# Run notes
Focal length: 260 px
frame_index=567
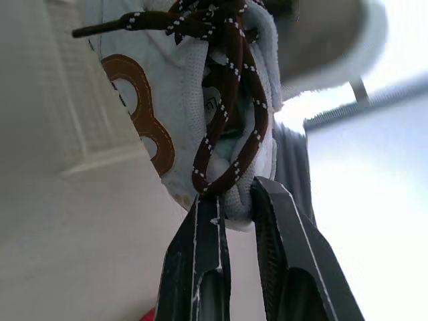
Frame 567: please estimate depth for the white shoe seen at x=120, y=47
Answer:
about 11.6 centimetres
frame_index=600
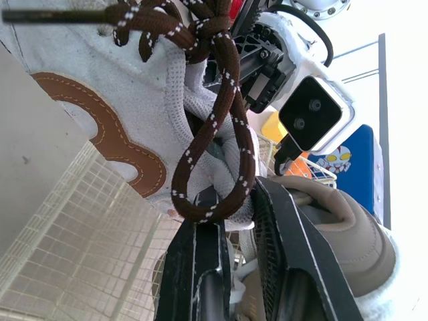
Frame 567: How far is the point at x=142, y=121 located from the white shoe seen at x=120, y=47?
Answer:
about 3.4 centimetres
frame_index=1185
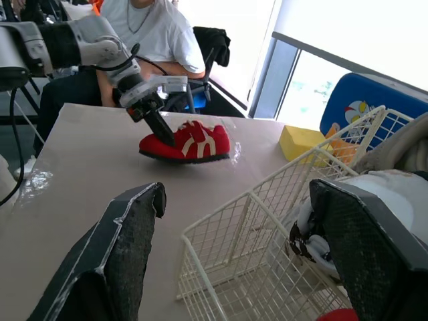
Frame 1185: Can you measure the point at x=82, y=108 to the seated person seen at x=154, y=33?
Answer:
about 72.7 centimetres
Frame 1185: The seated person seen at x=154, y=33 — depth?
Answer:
about 117.8 centimetres
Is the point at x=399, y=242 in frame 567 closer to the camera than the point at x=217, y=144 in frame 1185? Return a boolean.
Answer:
false
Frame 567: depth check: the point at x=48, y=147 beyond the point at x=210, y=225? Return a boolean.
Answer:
true
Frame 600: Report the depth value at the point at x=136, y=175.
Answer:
about 14.0 centimetres
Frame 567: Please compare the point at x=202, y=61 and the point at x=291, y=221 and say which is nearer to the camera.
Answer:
the point at x=291, y=221
